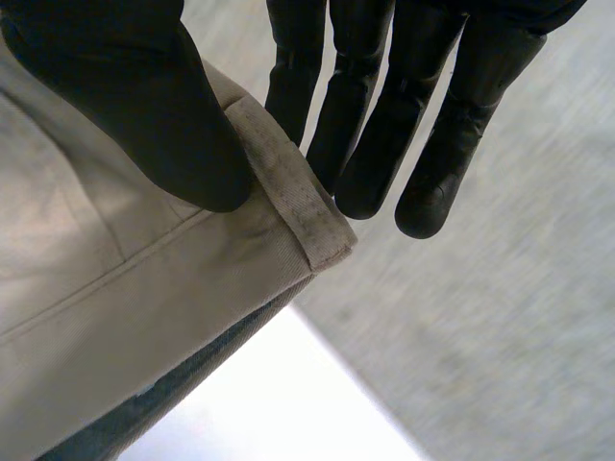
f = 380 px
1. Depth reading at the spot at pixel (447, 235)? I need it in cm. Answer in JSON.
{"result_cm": 74.5}
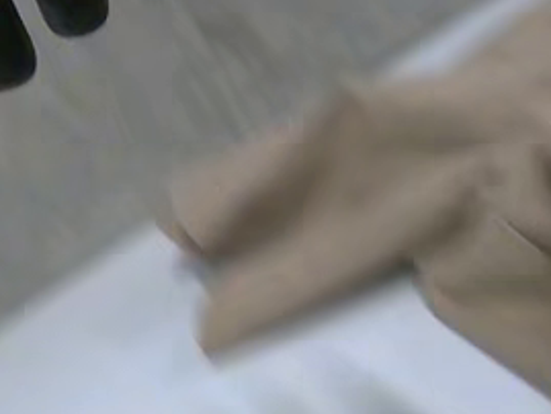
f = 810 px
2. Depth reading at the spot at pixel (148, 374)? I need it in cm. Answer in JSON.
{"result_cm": 46.3}
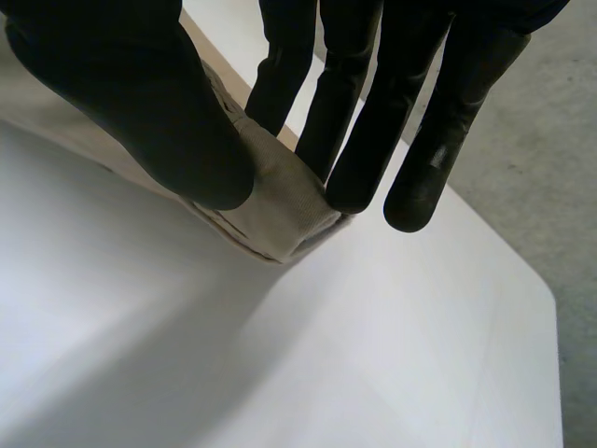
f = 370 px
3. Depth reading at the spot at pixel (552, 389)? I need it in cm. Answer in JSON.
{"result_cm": 50.3}
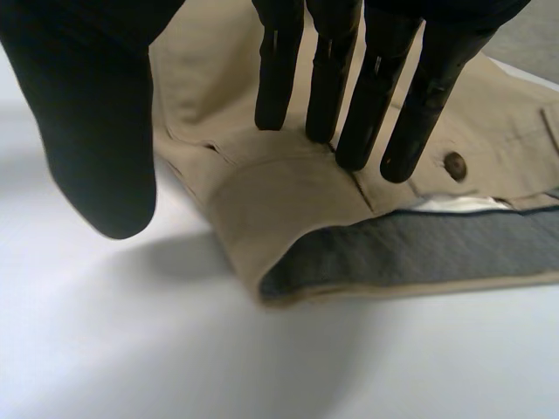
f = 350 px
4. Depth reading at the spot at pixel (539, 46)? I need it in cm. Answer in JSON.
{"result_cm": 62.5}
